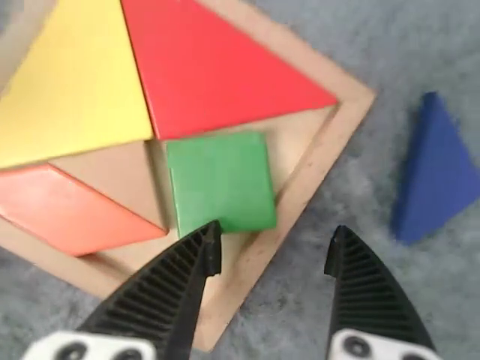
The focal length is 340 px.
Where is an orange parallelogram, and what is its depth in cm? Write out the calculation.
Pixel: (76, 214)
Edge pixels: (56, 248), (91, 187)
Apparent span = sqrt((91 - 56)**2 + (248 - 187)**2) = 70 px
Actual span ~ 2.7 cm
Depth = focal length * actual span / apparent span = 340 * 2.7 / 70 = 13.1 cm
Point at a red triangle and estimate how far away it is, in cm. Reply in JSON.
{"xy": [214, 67], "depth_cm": 12.7}
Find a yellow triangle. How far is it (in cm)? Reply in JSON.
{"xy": [76, 90], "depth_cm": 12.1}
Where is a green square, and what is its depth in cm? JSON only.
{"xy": [219, 181], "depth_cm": 13.1}
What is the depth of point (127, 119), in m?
0.124
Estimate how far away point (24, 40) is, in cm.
11.8
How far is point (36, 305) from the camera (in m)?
0.142
